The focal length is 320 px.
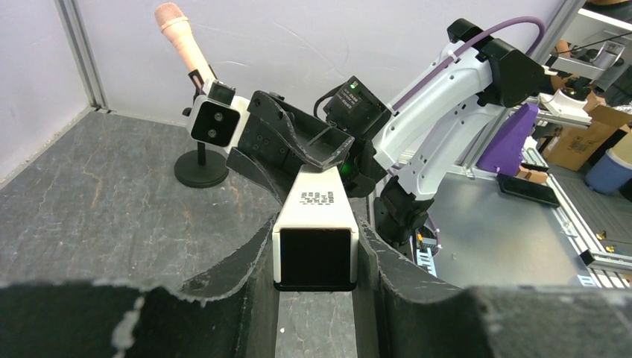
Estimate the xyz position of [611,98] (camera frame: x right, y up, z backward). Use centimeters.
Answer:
(216.5, 60.4, -236.9)

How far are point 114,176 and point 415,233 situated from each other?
2.115 ft

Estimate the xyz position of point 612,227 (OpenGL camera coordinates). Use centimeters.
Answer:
(196.6, -32.8, -214.0)

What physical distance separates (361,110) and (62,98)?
2.519ft

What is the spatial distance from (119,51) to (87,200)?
1.258 feet

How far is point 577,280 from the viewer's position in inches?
27.21

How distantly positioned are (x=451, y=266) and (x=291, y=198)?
60.5 centimetres

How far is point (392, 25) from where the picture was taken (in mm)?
689

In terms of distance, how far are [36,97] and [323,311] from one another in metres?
0.735

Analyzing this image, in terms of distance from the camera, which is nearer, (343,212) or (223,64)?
(343,212)

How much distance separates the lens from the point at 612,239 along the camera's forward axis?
2051 millimetres

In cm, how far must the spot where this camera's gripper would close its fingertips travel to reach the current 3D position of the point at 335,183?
3.6

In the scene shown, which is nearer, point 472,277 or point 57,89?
point 472,277

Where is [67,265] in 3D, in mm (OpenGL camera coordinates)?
(-410, -140, -514)

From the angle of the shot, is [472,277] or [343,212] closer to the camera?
[343,212]

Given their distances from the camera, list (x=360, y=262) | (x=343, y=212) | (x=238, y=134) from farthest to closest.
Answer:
(x=238, y=134) → (x=343, y=212) → (x=360, y=262)

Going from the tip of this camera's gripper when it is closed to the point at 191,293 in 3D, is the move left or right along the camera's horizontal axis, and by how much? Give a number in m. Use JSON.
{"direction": "left", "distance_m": 0.024}

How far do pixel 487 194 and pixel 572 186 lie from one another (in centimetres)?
216.1

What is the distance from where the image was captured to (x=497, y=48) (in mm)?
379

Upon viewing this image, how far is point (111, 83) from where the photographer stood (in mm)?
822

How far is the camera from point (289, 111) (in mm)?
290

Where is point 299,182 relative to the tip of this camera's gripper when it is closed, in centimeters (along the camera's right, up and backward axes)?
(-1.0, 1.8, -3.5)

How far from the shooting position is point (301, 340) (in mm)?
499

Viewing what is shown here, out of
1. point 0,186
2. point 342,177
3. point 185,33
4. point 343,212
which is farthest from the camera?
point 0,186

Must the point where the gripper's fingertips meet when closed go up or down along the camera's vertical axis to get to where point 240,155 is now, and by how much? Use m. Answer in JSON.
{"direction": "up", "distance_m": 0.041}

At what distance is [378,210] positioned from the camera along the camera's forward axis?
706 mm

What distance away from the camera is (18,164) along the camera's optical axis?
2.100 feet
